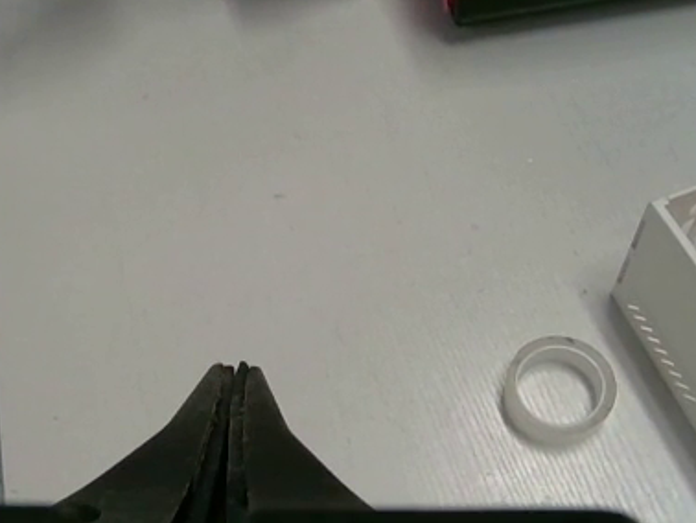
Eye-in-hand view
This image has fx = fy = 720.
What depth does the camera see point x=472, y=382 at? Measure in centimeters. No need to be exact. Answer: 39cm
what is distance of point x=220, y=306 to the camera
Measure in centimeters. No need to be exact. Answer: 43cm
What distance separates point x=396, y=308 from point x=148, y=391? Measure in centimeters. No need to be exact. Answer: 15cm
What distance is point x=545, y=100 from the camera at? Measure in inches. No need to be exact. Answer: 18in
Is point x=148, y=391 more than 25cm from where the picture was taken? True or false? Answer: true
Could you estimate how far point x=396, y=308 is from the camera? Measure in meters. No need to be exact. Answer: 0.41m
